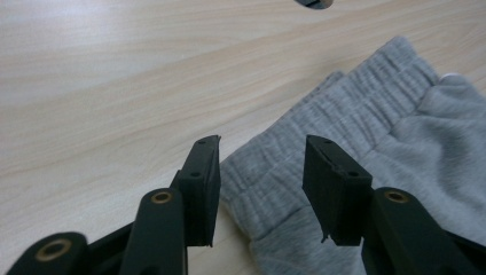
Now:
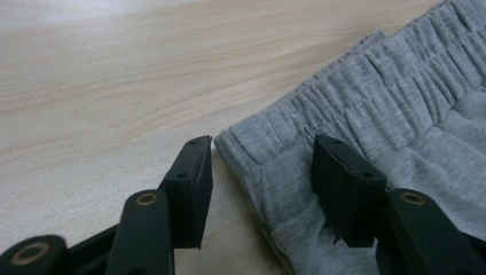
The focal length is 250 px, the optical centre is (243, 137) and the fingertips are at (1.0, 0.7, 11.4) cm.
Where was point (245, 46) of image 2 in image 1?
[235, 89]
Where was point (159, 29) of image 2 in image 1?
[165, 82]
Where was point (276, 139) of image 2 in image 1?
[268, 158]
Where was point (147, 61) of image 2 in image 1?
[158, 110]
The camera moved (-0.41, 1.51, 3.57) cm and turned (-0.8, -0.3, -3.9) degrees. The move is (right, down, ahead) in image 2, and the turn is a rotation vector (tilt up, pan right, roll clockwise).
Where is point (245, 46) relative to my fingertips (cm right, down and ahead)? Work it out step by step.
Match in image 1: (235, 89)
Lens distortion: small
Corrected for the turn = (235, 89) rotated by (0.8, 0.3, 3.9) degrees = (240, 85)
Shift in y = 85 - 46 = 39 px
Pixels from centre = 85 - 137 = -52 px
Depth = (focal length × move down - pixels from centre × move ahead) / shift = (250 × 1.51 - (-52) × 3.57) / 39 = (377.5 - (-185.64)) / 39 = 563.14 / 39 = 14.4 cm
Right of the camera = (x - centre x) × depth / focal length = (245 - 243) × 14.4 / 250 = 0.1 cm
Down from the camera = (y - centre y) × depth / focal length = (46 - 137) × 14.4 / 250 = -5.2 cm
Offset = (right, down, depth) - fingertips = (0.1, -5.2, 14.4) - (1.0, 0.7, 11.4) = (-0.9, -5.9, 3.0) cm
Is that point where the fingertips would close? no
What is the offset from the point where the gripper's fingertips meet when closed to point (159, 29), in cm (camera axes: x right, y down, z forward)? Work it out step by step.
Match in image 1: (165, 82)
Lens distortion: small
Corrected for the turn = (165, 82) rotated by (0.8, 0.3, 3.9) degrees = (170, 73)
Shift in y = 73 - 29 = 44 px
Pixels from centre = 73 - 137 = -64 px
Depth = (focal length × move down - pixels from centre × move ahead) / shift = (250 × 1.51 - (-64) × 3.57) / 44 = (377.5 - (-228.48)) / 44 = 605.98 / 44 = 13.8 cm
Right of the camera = (x - centre x) × depth / focal length = (159 - 243) × 13.8 / 250 = -4.6 cm
Down from the camera = (y - centre y) × depth / focal length = (29 - 137) × 13.8 / 250 = -6.0 cm
Offset = (right, down, depth) - fingertips = (-4.6, -6.0, 13.8) - (1.0, 0.7, 11.4) = (-5.6, -6.7, 2.4) cm
Is that point where the fingertips would close? no
